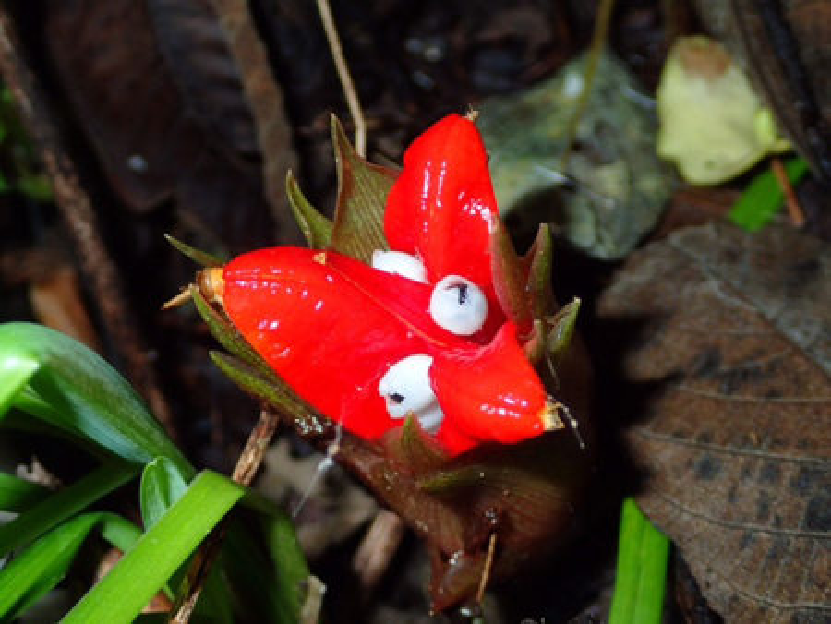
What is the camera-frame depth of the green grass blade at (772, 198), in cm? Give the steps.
Edge pixels: (797, 156), (741, 227)
Actual span across the view ≈ 2.0 cm
Span in pixels = sqrt((797 - 741)^2 + (227 - 156)^2) = 90 px
Focal length ≈ 1270 px
Depth = focal length * actual span / span in pixels = 1270 * 2.0 / 90 = 28.2 cm
